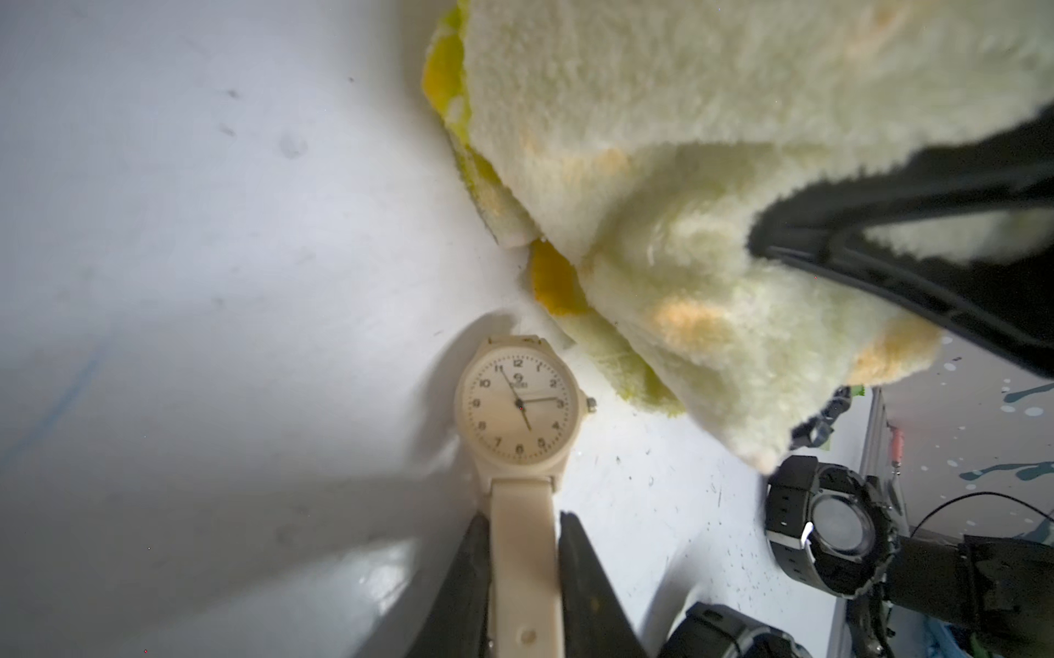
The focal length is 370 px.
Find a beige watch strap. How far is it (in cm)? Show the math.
Location: (528, 606)
Edges: (493, 569), (557, 567)
Size in pixels = sqrt((557 - 493)^2 + (569 - 567)^2) = 64 px
True size ≈ 1.4 cm
Depth = focal length * true size / size in pixels = 370 * 1.4 / 64 = 8.1 cm
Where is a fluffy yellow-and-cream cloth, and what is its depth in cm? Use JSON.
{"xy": [634, 119], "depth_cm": 5.9}
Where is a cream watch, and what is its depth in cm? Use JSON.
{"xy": [521, 405], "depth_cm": 8.9}
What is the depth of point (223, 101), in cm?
7.2
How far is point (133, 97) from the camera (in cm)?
6.4
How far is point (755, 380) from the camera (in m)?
0.074
